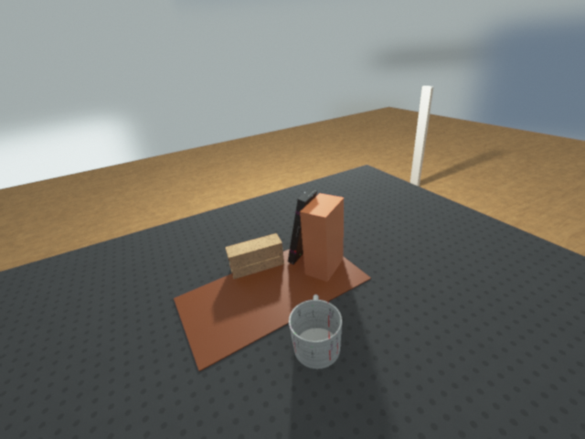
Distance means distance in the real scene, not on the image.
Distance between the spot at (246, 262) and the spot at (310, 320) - 8.8 inches
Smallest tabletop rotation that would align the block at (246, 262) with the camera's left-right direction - 20°
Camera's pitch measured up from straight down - 59°
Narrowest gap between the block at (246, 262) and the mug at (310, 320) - 7.0 inches
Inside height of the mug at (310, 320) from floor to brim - 2.8 inches
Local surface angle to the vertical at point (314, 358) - 3°
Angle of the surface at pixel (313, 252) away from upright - 0°
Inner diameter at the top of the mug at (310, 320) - 3.4 inches
